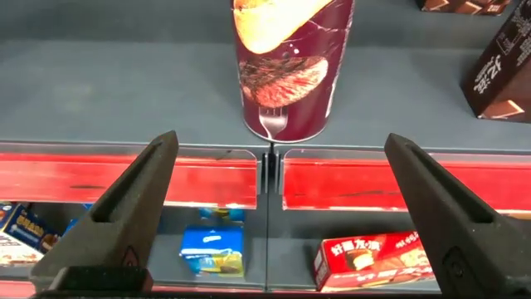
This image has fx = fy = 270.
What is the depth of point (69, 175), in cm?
19.9
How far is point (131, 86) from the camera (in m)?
0.23
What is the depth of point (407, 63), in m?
0.25
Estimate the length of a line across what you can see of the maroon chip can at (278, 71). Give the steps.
Real size ~ 6.1 cm
Edges: (238, 71), (338, 71)
Apparent size = 338 - 238 = 100 px
